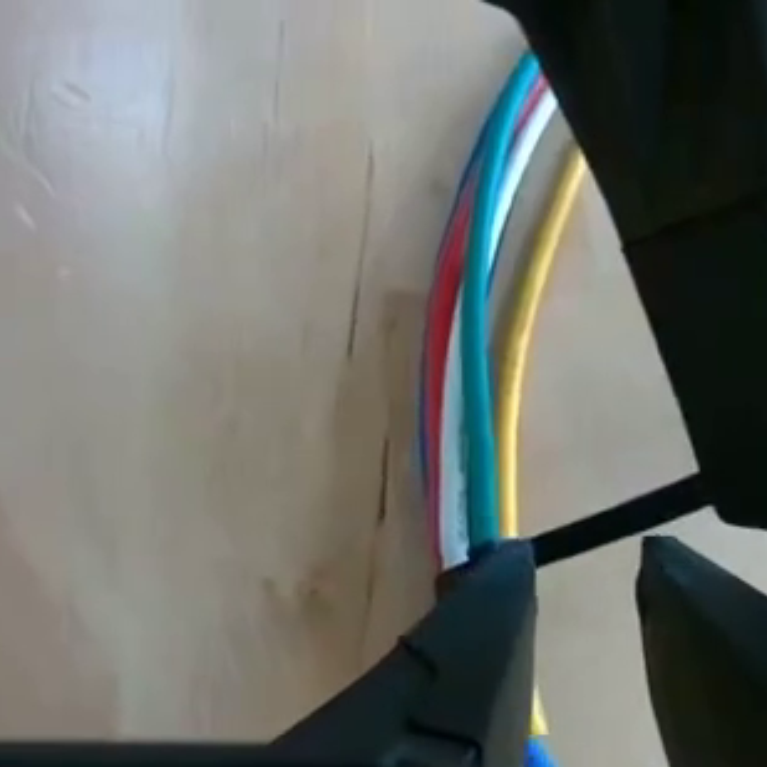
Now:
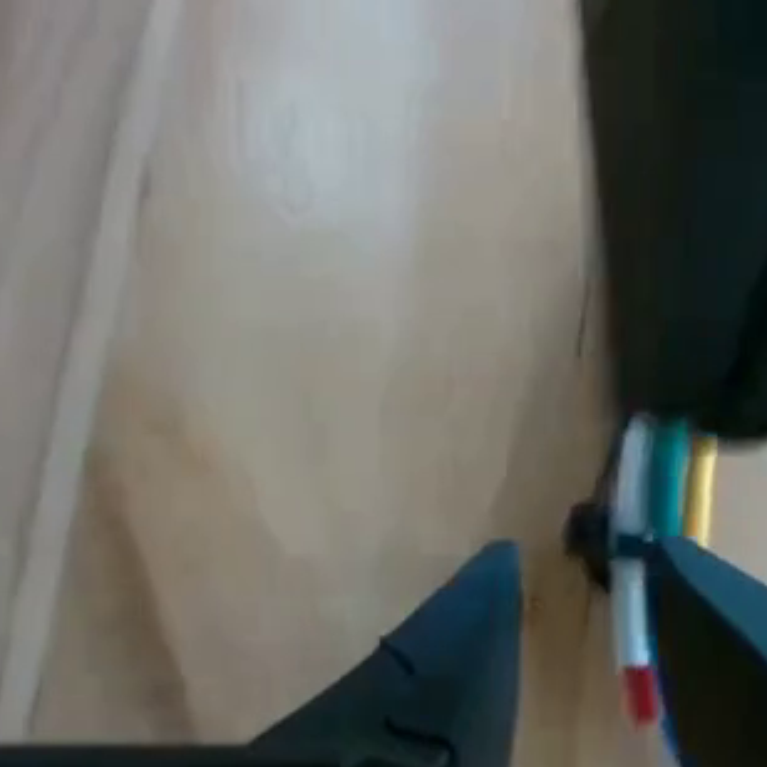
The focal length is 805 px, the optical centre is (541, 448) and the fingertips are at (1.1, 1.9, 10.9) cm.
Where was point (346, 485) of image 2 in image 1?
[112, 500]
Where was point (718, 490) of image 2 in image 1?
[520, 479]
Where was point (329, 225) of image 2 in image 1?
[80, 224]
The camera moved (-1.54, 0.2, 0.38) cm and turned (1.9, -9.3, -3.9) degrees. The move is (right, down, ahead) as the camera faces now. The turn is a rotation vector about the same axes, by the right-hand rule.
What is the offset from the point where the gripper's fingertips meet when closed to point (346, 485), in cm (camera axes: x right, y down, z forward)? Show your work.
In image 1: (112, 500)
Lens distortion: small
With the camera's turn undone = (112, 500) rotated by (-1.9, 9.3, 3.9) degrees = (264, 499)
Parallax in x = 264 - 346 = -82 px
Pixels from centre = 264 - 541 = -277 px
Depth = (focal length · move right - pixels from centre · move ahead) / parallax = (805 · (-1.54) - (-277) · 0.38) / (-82) = (-1239.7 - (-105.26)) / (-82) = -1134.44 / (-82) = 13.8 cm
Right of the camera = (x - centre x) · depth / focal length = (346 - 541) · 13.8 / 805 = -3.3 cm
Down from the camera = (y - centre y) · depth / focal length = (485 - 448) · 13.8 / 805 = 0.6 cm
From the fingertips = (right, down, depth) - fingertips = (-3.3, 0.6, 13.8) - (1.1, 1.9, 10.9) = (-4.4, -1.3, 2.9) cm
Between the fingers? no
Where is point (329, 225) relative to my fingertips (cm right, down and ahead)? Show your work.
In image 1: (80, 224)
Lens distortion: small
With the camera's turn undone = (80, 224) rotated by (-1.9, 9.3, 3.9) degrees = (257, 243)
Parallax in x = 257 - 329 = -72 px
Pixels from centre = 257 - 541 = -284 px
Depth = (focal length · move right - pixels from centre · move ahead) / parallax = (805 · (-1.54) - (-284) · 0.38) / (-72) = (-1239.7 - (-107.92)) / (-72) = -1131.78 / (-72) = 15.7 cm
Right of the camera = (x - centre x) · depth / focal length = (329 - 541) · 15.7 / 805 = -4.1 cm
Down from the camera = (y - centre y) · depth / focal length = (225 - 448) · 15.7 / 805 = -4.3 cm
From the fingertips = (right, down, depth) - fingertips = (-4.1, -4.3, 15.7) - (1.1, 1.9, 10.9) = (-5.2, -6.2, 4.8) cm
Between the fingers? no
